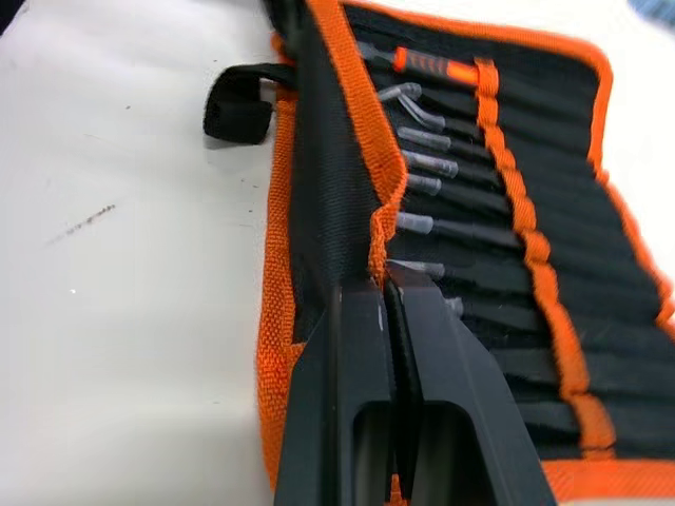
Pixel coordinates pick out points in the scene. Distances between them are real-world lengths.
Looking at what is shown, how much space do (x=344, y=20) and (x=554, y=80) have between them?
12.0 cm

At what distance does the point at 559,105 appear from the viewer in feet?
0.671

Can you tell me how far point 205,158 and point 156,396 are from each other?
83mm

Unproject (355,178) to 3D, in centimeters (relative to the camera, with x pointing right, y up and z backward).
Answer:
(0.5, 2.2, -12.3)

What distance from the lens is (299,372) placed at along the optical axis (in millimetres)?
66

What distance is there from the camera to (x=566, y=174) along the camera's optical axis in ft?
0.621

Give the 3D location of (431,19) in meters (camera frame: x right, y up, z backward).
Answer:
(0.046, 0.115, -0.201)

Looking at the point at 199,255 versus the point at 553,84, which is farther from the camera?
the point at 553,84

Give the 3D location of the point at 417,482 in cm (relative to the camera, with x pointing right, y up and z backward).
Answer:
(1.2, -3.5, -6.4)

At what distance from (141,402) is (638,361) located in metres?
0.156

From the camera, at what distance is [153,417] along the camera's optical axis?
107 mm

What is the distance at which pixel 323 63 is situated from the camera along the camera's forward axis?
0.479 feet

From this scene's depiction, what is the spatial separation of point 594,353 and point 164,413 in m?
0.132

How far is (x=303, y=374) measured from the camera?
0.213ft

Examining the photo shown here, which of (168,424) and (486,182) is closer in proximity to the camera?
(168,424)

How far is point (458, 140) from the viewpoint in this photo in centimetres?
17.8

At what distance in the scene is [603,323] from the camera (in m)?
0.144

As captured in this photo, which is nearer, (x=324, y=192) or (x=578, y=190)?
(x=324, y=192)

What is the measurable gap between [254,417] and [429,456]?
0.064 metres

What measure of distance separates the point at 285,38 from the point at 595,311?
15.9 cm

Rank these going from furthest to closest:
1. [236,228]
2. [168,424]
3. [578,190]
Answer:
1. [578,190]
2. [236,228]
3. [168,424]

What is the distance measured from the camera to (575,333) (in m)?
0.138

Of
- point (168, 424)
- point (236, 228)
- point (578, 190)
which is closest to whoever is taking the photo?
point (168, 424)
